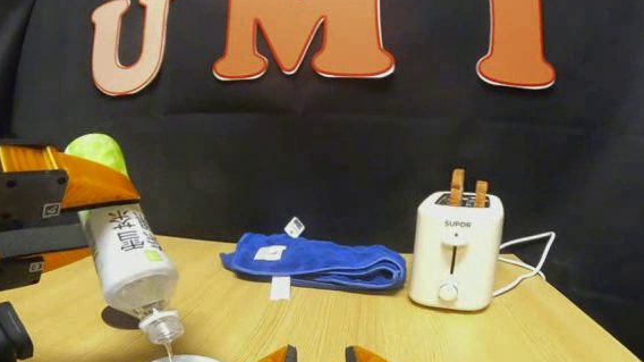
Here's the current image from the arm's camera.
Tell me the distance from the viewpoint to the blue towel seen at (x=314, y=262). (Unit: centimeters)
58.2cm
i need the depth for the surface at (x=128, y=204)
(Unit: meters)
0.258m
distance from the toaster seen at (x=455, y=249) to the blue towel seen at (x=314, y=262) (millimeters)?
245mm
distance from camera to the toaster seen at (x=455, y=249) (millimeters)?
428mm
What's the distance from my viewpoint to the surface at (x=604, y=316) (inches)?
19.8in
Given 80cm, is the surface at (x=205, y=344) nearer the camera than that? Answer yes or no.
yes
